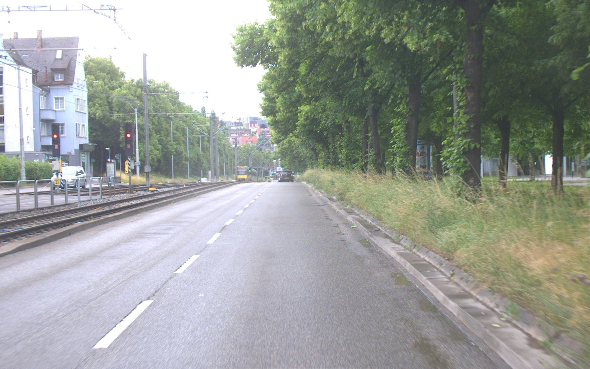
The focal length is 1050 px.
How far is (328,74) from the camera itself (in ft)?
140

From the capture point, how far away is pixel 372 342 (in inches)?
344

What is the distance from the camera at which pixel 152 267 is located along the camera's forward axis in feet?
50.9

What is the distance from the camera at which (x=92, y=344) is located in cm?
869

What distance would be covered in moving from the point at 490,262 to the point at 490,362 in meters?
3.29

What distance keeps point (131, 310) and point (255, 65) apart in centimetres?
2901

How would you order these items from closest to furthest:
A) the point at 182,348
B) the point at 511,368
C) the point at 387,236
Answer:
the point at 511,368
the point at 182,348
the point at 387,236

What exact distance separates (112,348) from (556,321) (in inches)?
138

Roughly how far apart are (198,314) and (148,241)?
36.4 feet

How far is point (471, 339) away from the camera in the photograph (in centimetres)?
896

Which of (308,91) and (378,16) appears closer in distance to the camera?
(378,16)

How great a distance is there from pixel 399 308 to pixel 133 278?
4.43m

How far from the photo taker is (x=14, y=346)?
870 cm

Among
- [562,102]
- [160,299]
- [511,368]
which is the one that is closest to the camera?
[511,368]

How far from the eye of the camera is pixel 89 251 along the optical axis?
1915 centimetres

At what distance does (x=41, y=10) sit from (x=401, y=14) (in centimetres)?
2415

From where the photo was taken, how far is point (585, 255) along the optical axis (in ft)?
24.3

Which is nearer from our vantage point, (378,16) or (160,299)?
(160,299)

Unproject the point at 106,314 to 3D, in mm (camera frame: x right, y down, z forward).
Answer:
(-1843, 1312, 10413)

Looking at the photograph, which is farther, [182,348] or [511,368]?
[182,348]

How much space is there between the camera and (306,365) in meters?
7.76

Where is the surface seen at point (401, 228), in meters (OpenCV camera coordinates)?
(2.07, 0.91, 20.17)

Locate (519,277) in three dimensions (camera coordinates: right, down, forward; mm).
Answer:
(2134, 906, 9939)
